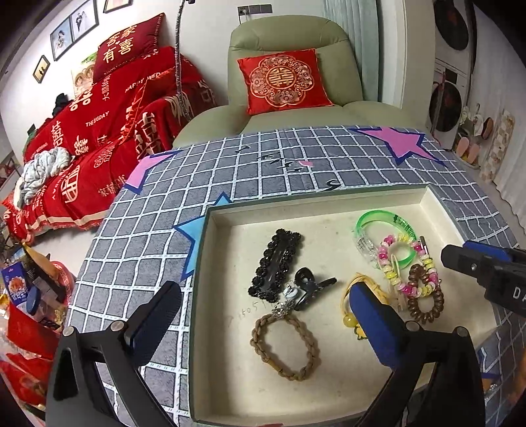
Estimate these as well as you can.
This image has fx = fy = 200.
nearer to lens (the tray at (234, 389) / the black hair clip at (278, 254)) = tray
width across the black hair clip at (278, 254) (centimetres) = 3
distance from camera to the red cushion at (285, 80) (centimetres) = 79
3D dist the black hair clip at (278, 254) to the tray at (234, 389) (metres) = 0.14
